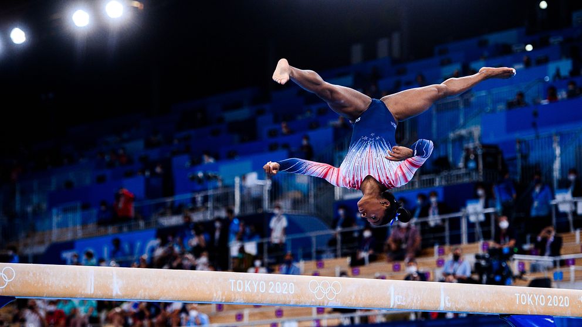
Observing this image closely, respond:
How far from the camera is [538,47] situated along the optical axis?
1919cm

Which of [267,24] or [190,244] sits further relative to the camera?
[267,24]

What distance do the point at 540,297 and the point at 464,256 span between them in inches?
265

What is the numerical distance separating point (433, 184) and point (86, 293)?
11789 mm

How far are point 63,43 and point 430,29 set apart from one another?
11.7 meters

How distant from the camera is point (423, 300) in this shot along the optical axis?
623 cm

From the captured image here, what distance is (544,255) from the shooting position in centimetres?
1241

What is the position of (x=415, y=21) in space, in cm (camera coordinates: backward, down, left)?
(-2570, -461, -406)

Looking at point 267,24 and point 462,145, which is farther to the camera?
point 267,24

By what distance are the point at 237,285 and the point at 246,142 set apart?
15718 mm

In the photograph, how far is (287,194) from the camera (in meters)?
18.7

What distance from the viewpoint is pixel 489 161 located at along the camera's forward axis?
15.4 meters

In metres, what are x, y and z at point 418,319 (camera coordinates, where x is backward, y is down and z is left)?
(-11.63, 2.29, -1.87)

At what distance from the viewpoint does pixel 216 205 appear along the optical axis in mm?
18969

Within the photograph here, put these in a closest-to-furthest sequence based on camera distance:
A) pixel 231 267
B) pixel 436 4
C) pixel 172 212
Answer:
pixel 231 267, pixel 172 212, pixel 436 4

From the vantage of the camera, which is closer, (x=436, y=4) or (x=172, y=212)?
(x=172, y=212)

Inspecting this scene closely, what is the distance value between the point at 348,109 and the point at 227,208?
10.6 metres

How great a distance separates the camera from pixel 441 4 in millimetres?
24844

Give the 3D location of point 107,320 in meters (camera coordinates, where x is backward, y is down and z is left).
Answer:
(-15.57, 3.10, 3.61)

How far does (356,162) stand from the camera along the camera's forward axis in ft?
21.4

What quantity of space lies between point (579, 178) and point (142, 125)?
17.5m

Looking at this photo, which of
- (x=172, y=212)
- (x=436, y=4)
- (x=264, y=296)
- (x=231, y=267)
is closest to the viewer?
(x=264, y=296)

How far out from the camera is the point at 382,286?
20.0 feet
